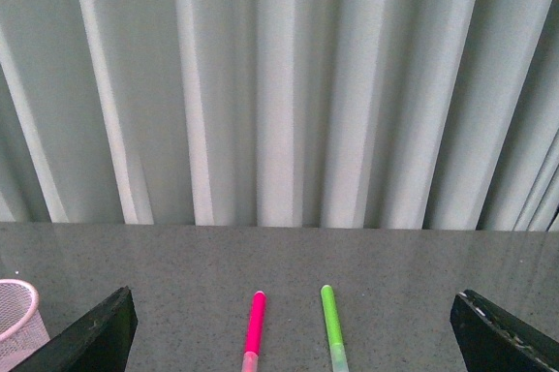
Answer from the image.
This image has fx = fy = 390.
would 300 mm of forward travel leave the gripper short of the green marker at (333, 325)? No
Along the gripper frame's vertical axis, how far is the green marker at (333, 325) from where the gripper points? In gripper coordinates, the vertical delta from the gripper's pointing axis to the green marker at (333, 325) is 258 mm down.
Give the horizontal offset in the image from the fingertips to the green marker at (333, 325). The sideways correction needed to align the end effector with the green marker at (333, 325) is 80 mm right.
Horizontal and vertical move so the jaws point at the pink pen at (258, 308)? Depth aside, aligning with the pink pen at (258, 308) needs a move of 6 mm left and 259 mm down.
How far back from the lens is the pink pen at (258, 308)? The image puts the pink pen at (258, 308) at a depth of 461 mm.
